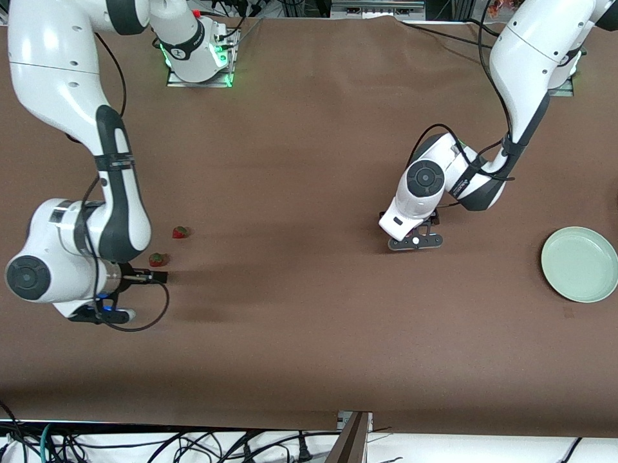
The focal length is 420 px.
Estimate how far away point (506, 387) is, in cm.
98.3
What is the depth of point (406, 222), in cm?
88.9
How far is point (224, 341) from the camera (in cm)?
101.8
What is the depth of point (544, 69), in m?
0.679
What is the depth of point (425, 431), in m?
0.956
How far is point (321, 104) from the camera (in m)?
1.231
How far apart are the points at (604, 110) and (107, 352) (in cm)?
148.0
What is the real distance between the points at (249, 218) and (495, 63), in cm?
71.9
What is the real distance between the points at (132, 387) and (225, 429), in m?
0.246
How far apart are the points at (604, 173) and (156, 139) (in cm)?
126.3
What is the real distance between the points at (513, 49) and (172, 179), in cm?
92.4
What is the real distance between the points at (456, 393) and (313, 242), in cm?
51.1
